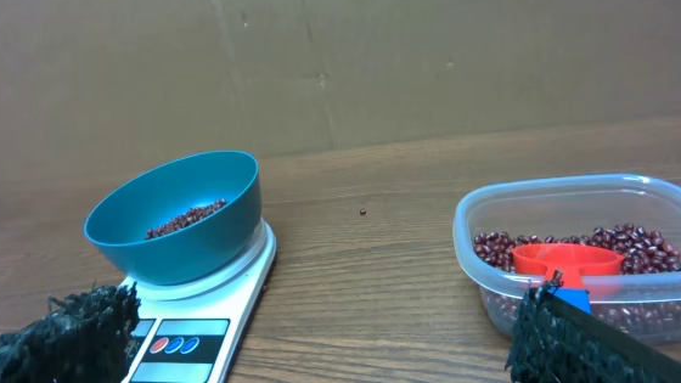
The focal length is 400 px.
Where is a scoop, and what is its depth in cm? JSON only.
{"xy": [577, 255], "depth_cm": 26.6}
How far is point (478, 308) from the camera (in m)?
0.310
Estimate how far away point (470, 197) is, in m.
0.314
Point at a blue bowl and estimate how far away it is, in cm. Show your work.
Pixel: (174, 259)
Endpoints: (108, 257), (258, 182)
Size in the image = √((258 - 108)² + (257 - 182)²) = 168 px
True size ≈ 13.7 cm
Distance from the camera = focal length × true size / size in the image = 400 × 13.7 / 168 = 32.6 cm
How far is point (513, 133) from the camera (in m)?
0.568
